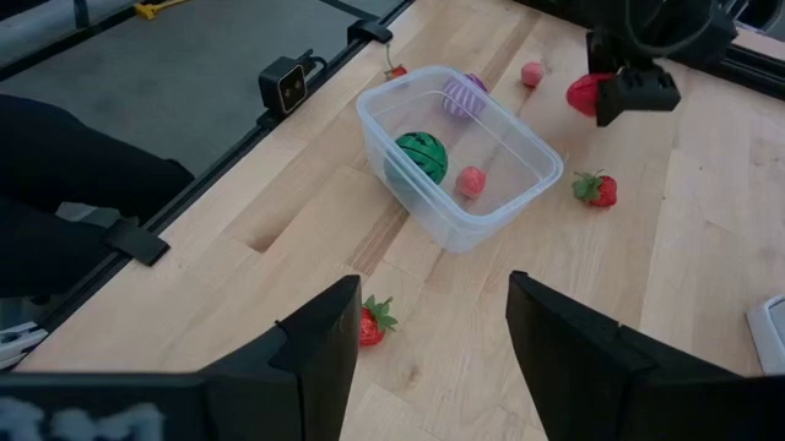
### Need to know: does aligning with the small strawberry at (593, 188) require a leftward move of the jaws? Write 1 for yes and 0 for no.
0

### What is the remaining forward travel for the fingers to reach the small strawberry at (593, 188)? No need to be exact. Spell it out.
Thirty centimetres

